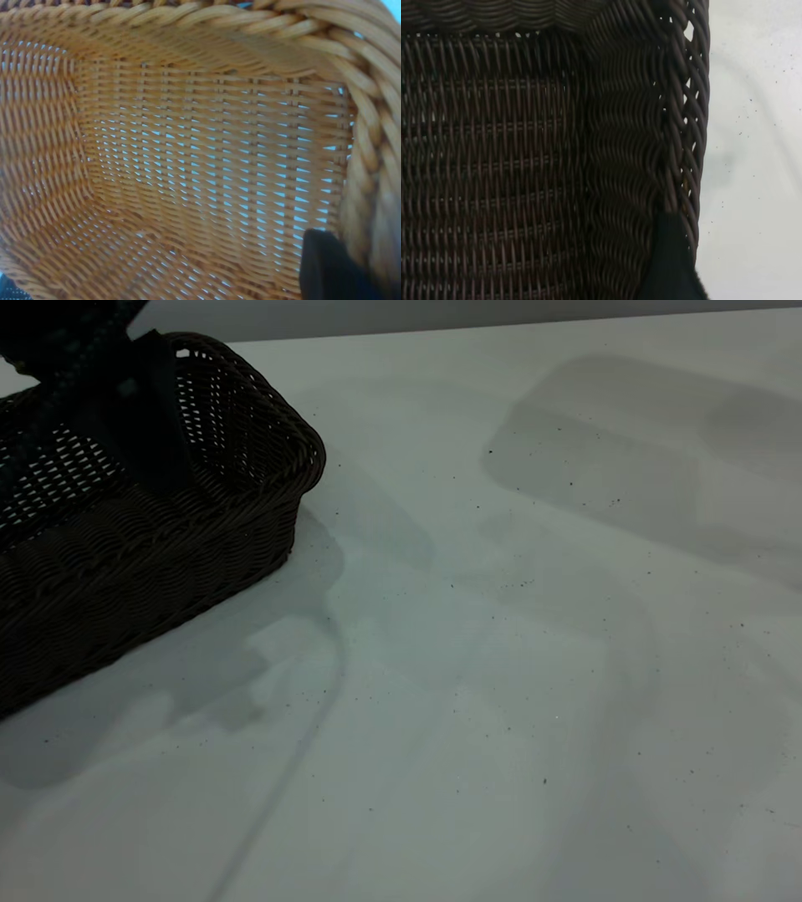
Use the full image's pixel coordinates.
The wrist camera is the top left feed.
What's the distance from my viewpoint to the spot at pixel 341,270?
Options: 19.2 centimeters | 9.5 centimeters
9.5 centimeters
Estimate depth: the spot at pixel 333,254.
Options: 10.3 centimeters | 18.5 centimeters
10.3 centimeters
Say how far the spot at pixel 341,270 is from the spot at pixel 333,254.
0.8 centimeters.
